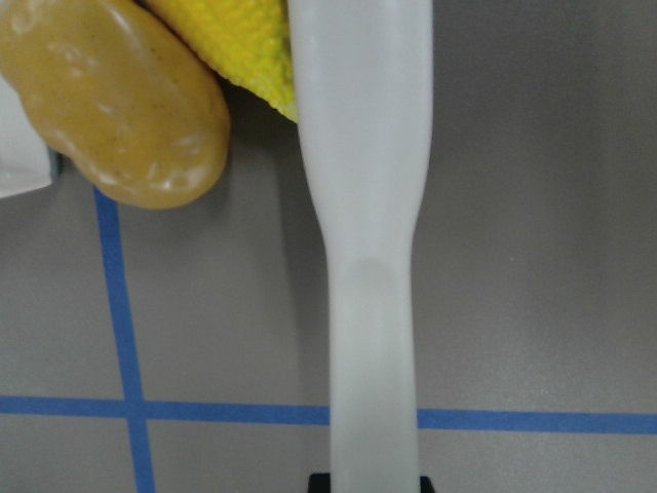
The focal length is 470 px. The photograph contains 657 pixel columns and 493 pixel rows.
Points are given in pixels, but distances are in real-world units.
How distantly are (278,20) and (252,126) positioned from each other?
0.061 m

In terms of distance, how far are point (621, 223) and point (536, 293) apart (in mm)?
43

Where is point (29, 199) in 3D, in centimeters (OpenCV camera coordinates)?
(-13.6, -2.0, 21.4)

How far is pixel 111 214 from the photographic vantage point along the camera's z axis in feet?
0.694

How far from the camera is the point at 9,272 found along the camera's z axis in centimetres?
22.4

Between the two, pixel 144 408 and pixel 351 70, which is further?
pixel 144 408

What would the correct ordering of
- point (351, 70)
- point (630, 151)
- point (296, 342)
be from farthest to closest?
point (296, 342) → point (630, 151) → point (351, 70)

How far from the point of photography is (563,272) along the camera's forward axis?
19.6 cm

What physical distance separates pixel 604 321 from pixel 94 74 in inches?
8.38

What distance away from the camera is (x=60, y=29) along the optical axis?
146 mm

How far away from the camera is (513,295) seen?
7.88 inches

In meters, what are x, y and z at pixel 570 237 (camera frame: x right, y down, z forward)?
(0.097, -0.003, 0.192)

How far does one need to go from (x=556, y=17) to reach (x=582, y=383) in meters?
0.149

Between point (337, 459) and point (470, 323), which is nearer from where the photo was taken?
point (337, 459)

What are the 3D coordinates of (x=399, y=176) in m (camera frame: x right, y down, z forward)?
(0.018, -0.018, 0.123)

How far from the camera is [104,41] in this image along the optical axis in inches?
5.68

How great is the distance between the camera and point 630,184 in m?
0.185

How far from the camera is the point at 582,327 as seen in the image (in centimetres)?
20.0

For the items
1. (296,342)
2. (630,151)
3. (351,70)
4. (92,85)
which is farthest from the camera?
(296,342)

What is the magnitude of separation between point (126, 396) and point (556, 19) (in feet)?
0.815

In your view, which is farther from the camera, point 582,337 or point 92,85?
point 582,337

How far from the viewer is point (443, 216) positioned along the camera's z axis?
196 millimetres

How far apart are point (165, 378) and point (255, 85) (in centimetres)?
14.9
